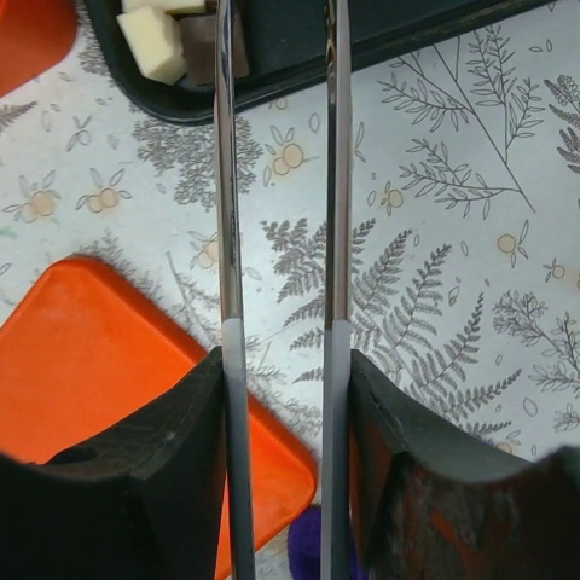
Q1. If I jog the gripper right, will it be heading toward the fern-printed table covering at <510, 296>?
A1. Yes.

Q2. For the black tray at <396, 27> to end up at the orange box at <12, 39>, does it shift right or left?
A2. Left.

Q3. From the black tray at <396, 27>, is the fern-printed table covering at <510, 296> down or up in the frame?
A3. Down.

